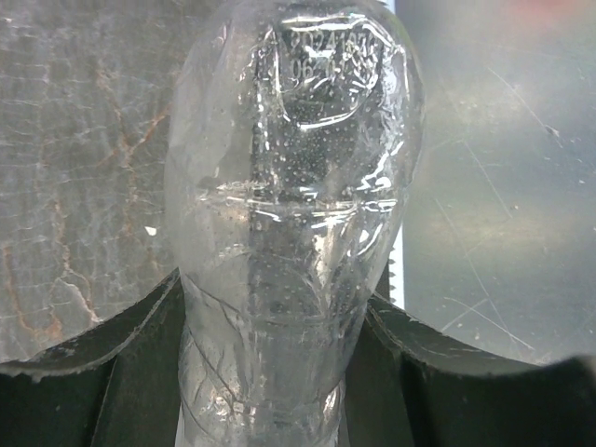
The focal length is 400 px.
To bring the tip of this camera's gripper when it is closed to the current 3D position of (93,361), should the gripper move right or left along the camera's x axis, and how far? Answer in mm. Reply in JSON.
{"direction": "left", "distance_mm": 22}

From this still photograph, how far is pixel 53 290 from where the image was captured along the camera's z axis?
0.269m

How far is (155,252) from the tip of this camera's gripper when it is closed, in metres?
0.173

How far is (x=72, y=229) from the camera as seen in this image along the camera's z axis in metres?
0.279

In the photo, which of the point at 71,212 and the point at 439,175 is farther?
the point at 439,175

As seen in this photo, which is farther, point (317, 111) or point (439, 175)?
point (439, 175)

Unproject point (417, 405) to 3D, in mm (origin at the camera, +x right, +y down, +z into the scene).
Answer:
(20, 31, 69)

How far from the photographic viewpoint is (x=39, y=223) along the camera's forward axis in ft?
0.897

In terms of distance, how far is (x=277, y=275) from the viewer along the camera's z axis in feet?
0.359

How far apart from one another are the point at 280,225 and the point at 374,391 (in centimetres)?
4.6

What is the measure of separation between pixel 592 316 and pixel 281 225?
0.413 m

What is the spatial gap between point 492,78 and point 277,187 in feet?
1.296

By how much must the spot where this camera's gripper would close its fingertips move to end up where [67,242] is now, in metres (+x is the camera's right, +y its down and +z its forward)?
(-0.153, -0.005, 0.128)

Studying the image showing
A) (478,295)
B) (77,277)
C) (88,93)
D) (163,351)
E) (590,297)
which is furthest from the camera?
(590,297)

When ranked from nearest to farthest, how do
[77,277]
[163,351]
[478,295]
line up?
[163,351], [77,277], [478,295]

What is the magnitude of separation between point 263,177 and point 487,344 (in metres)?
0.327

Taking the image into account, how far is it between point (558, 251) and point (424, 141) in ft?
0.551

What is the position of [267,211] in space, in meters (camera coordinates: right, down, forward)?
(-0.008, -0.003, 0.105)

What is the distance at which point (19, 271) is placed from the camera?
26.4cm

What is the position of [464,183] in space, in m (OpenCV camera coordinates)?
(0.153, -0.037, 0.383)

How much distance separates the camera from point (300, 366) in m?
0.117

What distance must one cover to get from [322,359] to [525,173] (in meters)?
0.370

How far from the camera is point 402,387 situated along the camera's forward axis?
0.075m

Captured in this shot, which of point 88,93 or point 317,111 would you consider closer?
point 317,111

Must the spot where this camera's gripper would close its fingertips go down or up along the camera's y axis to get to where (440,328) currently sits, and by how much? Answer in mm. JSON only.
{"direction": "down", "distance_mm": 70}

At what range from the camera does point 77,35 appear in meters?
0.305

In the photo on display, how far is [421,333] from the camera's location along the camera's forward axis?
89 millimetres
